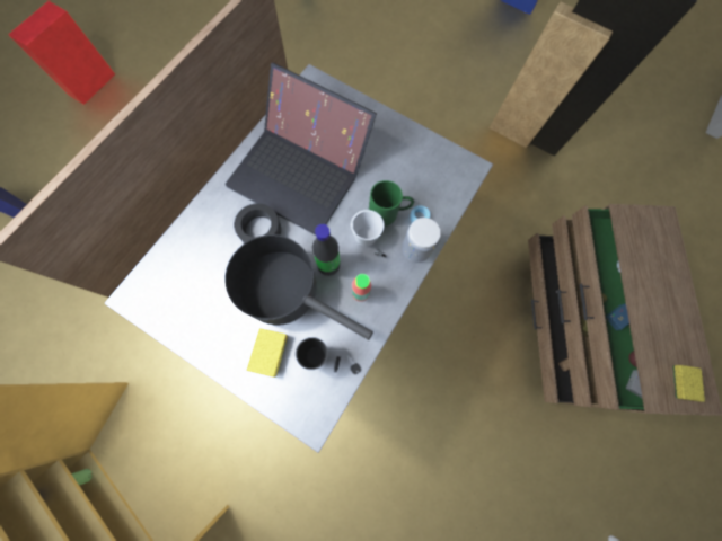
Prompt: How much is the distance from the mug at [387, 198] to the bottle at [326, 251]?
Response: 0.295 meters

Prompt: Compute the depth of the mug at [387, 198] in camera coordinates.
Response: 1.006 meters

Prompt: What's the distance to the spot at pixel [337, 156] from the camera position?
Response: 1.007 meters

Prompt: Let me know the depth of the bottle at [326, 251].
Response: 0.802 meters

